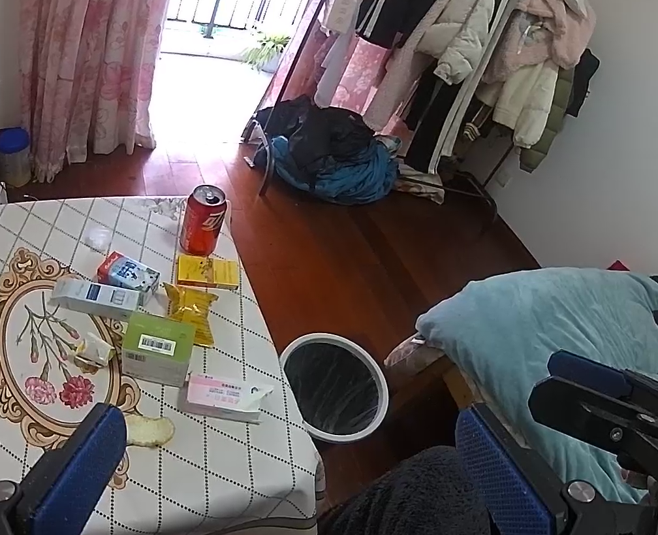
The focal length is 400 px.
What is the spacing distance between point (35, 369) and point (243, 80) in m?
2.38

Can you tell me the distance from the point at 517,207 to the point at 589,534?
2411 mm

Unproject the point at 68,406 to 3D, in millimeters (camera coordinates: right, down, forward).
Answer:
(-310, 166, 388)

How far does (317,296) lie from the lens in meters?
1.31

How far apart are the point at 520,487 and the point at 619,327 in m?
1.23

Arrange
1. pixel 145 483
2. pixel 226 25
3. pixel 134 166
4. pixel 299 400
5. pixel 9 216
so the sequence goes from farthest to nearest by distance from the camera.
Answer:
pixel 226 25
pixel 134 166
pixel 299 400
pixel 9 216
pixel 145 483

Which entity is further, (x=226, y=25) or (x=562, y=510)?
(x=226, y=25)

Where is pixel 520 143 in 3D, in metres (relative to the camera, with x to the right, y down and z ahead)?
(0.852, -0.549, 1.573)

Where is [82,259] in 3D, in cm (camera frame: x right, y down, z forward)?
(-37.6, -1.6, 53.3)

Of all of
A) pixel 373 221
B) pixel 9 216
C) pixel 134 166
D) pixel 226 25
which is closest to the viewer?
pixel 9 216

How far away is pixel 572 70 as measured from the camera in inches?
56.08

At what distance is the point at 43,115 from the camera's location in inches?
39.01

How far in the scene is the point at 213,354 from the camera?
53.1 centimetres

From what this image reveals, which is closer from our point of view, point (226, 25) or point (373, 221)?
point (373, 221)

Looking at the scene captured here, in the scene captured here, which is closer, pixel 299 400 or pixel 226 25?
pixel 299 400

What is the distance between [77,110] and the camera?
1.13 m

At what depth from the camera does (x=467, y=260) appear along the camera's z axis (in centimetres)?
188.0

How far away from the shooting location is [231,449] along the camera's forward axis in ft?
1.50

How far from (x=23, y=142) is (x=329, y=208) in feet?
4.00

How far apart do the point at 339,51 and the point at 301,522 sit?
4.779 feet

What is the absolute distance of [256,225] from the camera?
1.42m

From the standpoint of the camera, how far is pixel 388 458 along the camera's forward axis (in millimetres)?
1005

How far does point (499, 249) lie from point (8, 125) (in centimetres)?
245.0
